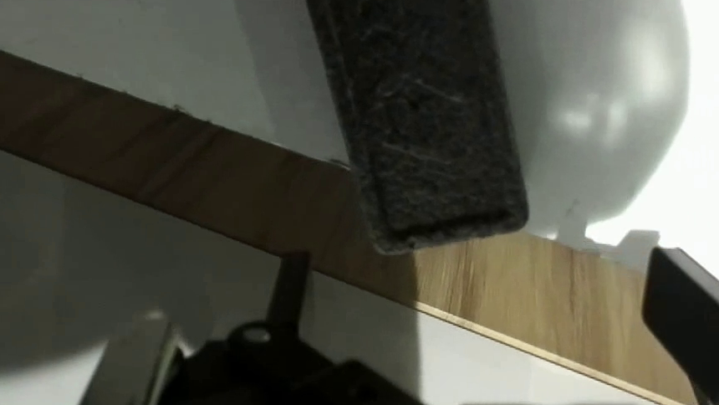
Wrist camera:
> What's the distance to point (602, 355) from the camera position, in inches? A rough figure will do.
~17 in
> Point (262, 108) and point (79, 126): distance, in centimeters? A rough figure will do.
~33 cm
